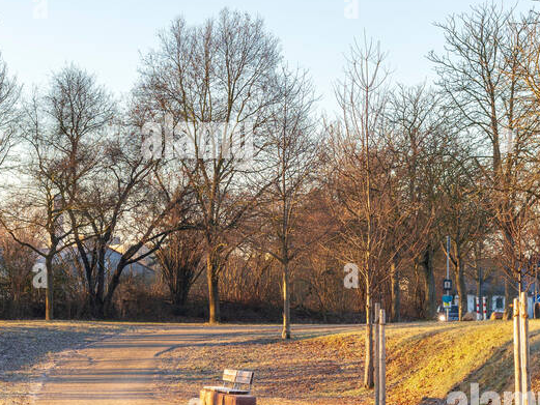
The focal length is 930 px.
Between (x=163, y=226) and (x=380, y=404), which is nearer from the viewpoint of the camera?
(x=380, y=404)

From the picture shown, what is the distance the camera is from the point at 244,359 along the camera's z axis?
31.7 meters

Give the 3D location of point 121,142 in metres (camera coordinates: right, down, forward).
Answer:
(-8.30, -3.36, 51.72)

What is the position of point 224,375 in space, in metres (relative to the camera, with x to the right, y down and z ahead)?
(-1.16, 4.34, 23.46)

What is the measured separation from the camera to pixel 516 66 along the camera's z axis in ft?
107

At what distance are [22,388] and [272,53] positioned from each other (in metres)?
30.0

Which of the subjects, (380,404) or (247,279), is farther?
(247,279)

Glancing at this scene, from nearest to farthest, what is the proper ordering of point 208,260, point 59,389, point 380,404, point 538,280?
1. point 380,404
2. point 59,389
3. point 538,280
4. point 208,260

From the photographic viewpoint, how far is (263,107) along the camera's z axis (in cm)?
4863

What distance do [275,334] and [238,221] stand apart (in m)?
9.12

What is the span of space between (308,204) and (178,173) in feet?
55.5

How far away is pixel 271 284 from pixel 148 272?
27.5 feet

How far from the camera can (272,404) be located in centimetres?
2166

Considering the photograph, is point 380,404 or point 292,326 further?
point 292,326

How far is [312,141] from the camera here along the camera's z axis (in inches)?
1530

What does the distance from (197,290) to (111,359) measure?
25602 mm

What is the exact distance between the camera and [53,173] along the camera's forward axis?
162 feet

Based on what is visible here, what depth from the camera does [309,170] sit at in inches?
1412

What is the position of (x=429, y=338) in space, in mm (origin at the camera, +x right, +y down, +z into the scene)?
(4637, 3970, 27864)

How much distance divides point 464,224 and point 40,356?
2018cm

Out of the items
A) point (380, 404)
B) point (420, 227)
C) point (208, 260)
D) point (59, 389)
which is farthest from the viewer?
point (208, 260)

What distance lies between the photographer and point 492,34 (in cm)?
3865

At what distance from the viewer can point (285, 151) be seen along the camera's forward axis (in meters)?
32.5
